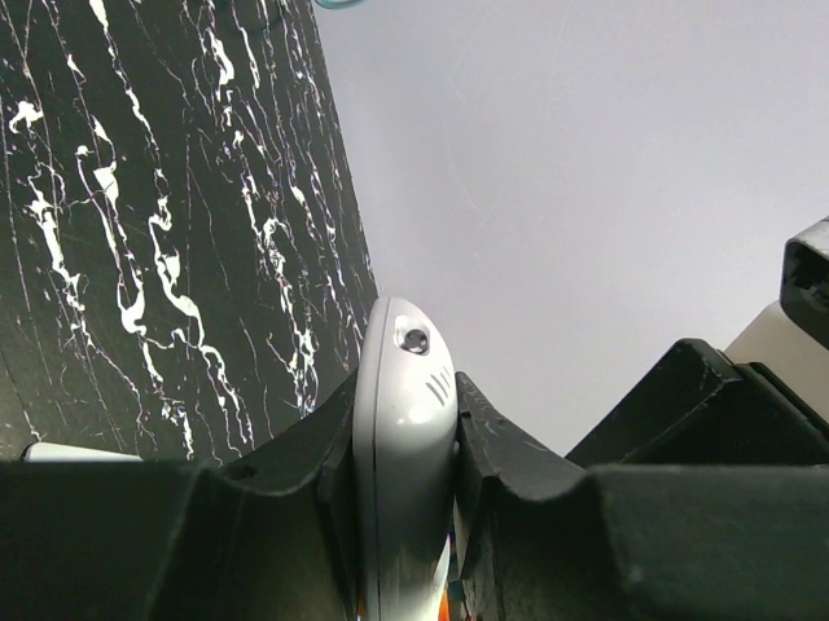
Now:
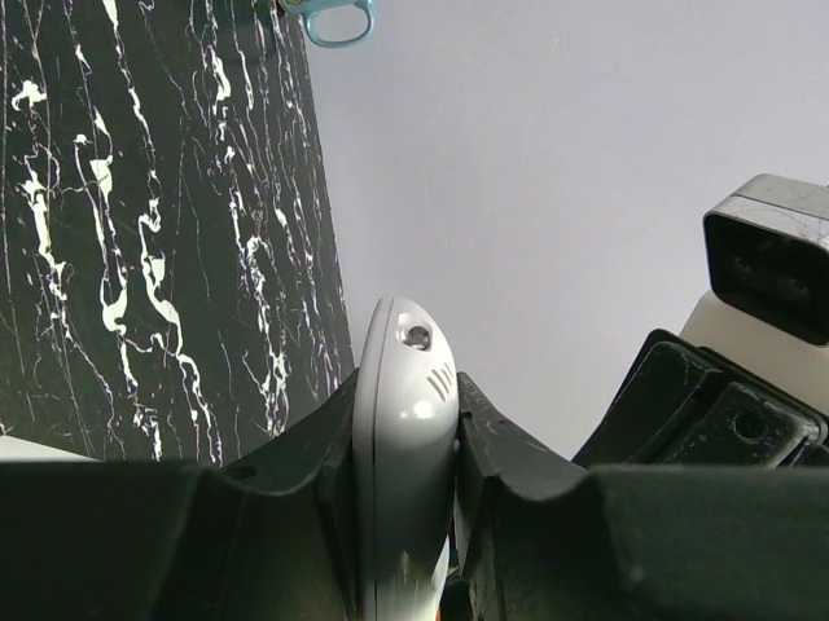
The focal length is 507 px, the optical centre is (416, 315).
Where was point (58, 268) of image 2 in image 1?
[74, 280]
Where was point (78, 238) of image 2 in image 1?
[90, 249]
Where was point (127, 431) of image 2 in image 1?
[156, 424]
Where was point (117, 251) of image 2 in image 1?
[130, 255]
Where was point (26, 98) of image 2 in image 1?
[23, 120]
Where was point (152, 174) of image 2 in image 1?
[158, 173]
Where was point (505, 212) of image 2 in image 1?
[531, 167]
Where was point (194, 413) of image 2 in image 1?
[222, 399]
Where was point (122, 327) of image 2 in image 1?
[142, 328]
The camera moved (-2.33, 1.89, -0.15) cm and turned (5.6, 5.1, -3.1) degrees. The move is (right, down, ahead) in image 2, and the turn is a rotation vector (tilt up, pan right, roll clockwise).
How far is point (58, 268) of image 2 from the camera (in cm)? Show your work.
Same point in image 1: (74, 280)
Lens distortion: small
Corrected for the turn = (74, 280) rotated by (-5.6, -5.1, 3.1) degrees = (7, 308)
Shift in x = 7 - 58 = -51 px
Pixels from centre = 7 - 416 = -409 px
Depth = (focal length · move right - pixels from centre · move ahead) / shift = (507 · (-2.33) - (-409) · (-0.15)) / (-51) = (-1181.31 - 61.35) / (-51) = -1242.66 / (-51) = 24.4 cm
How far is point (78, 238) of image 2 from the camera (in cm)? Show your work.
Same point in image 1: (90, 249)
Lens distortion: small
Corrected for the turn = (90, 249) rotated by (-5.6, -5.1, 3.1) degrees = (29, 277)
Shift in x = 29 - 78 = -49 px
Pixels from centre = 29 - 416 = -387 px
Depth = (focal length · move right - pixels from centre · move ahead) / shift = (507 · (-2.33) - (-387) · (-0.15)) / (-49) = (-1181.31 - 58.05) / (-49) = -1239.36 / (-49) = 25.3 cm
